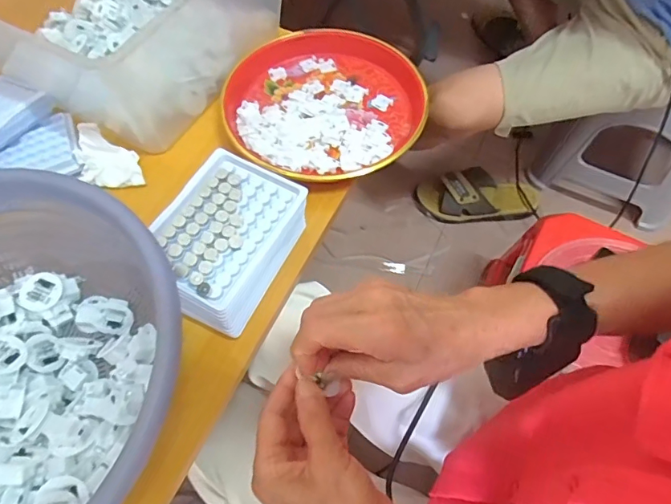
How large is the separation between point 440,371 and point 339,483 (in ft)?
0.289

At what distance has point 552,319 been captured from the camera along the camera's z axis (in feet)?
0.995

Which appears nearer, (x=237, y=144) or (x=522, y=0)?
(x=237, y=144)

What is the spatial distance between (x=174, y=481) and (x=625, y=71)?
2.658 ft

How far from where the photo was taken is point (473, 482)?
344 mm

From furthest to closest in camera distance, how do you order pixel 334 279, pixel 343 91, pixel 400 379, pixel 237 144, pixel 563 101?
pixel 334 279
pixel 563 101
pixel 343 91
pixel 237 144
pixel 400 379

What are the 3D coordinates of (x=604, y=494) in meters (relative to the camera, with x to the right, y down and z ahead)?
(0.112, 0.101, 0.195)

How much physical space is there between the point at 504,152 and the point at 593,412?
936 mm

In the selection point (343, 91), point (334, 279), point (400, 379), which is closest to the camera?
point (400, 379)

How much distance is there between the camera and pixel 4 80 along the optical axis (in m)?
0.524

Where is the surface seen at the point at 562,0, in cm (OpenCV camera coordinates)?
(47.1, -52.3, 97.2)

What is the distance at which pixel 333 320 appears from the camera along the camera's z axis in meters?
0.269

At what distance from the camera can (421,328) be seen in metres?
0.276

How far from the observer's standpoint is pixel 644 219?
3.289 feet

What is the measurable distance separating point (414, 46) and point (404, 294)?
3.699 feet

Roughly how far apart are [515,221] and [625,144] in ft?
0.817

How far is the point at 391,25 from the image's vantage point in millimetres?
1193

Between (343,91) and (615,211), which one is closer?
(343,91)

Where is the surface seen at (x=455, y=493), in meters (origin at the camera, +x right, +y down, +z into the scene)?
(0.090, 0.182, 0.353)

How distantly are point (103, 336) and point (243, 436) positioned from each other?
154 millimetres

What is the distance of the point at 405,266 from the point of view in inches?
39.08

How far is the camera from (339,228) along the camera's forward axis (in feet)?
3.374

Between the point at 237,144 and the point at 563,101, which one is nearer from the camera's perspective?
the point at 237,144
